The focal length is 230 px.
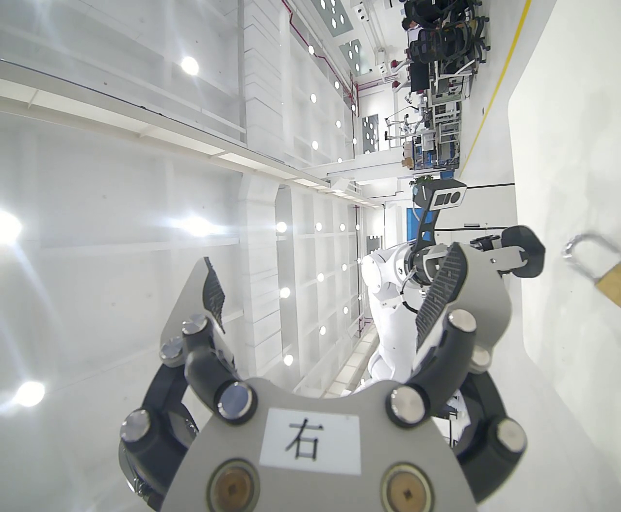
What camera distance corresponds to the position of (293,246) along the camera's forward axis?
4.903 metres

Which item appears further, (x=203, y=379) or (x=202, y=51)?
(x=202, y=51)

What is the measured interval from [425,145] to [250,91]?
383.1 cm

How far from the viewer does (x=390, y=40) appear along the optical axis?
5158 millimetres

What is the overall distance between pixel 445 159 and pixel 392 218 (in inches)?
70.21

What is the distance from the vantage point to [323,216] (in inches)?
229.41

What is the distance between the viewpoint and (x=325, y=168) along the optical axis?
5.440m

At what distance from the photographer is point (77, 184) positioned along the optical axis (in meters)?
2.675

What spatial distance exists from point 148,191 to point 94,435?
335.0 cm

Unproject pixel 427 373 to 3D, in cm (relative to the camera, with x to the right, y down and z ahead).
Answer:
(3.3, 3.7, 6.4)

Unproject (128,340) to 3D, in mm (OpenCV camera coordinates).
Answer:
(-2560, 1343, 3077)

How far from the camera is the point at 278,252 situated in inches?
191.04

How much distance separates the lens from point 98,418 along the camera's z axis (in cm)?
266.4

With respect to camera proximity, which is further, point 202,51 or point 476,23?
point 202,51

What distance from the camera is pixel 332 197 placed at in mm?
6169

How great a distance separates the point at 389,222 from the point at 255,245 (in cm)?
366.7

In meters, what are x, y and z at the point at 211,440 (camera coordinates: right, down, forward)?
(-0.023, 0.045, 0.051)

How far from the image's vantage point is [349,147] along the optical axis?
6544 millimetres

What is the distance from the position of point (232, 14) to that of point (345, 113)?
344.6 centimetres

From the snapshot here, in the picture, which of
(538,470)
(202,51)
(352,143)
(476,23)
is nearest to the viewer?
(538,470)

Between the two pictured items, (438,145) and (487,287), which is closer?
(487,287)

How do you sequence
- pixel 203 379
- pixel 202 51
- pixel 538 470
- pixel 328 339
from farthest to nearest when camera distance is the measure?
pixel 328 339, pixel 202 51, pixel 538 470, pixel 203 379

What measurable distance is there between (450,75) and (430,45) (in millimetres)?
674
